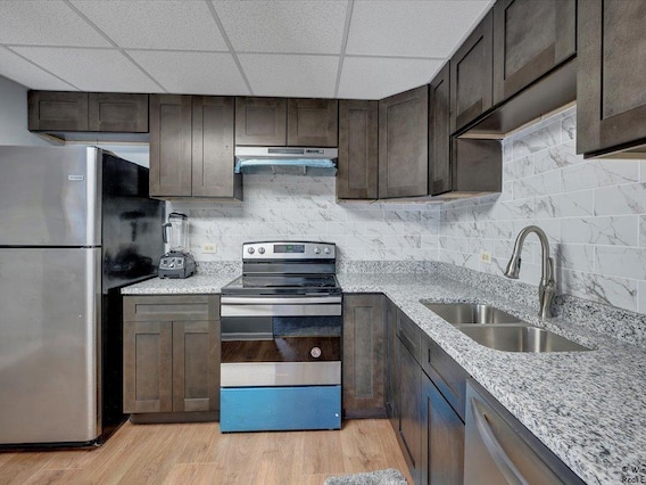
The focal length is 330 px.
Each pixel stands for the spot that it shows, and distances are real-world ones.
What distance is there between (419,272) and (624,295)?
167 cm

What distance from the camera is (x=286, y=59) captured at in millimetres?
1889

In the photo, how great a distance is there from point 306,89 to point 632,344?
85.1 inches

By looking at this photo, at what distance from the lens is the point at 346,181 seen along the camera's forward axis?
96.4 inches

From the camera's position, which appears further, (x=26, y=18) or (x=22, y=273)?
(x=22, y=273)

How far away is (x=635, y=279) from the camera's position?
110 cm

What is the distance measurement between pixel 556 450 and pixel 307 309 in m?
1.60

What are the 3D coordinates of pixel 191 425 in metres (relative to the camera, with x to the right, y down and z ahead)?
(-0.87, 1.22, 2.22)

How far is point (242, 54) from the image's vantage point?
6.06 feet

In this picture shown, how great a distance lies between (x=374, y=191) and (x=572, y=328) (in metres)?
1.51

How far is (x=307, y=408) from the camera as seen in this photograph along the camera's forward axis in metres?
2.11

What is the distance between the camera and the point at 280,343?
82.9 inches

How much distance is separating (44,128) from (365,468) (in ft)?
10.1

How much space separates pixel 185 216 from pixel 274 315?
121cm

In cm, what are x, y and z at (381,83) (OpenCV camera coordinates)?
(39, -105, 218)

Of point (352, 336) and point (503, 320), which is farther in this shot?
point (352, 336)

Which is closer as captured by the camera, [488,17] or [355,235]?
[488,17]

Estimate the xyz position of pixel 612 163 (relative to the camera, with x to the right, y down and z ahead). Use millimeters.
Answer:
(1069, -292, 1188)

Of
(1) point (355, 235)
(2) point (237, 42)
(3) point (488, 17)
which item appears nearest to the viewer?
(3) point (488, 17)

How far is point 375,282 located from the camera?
2374 mm

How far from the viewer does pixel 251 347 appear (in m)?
2.11

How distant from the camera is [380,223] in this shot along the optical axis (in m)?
2.79

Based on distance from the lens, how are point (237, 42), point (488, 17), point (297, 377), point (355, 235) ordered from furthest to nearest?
point (355, 235)
point (297, 377)
point (237, 42)
point (488, 17)
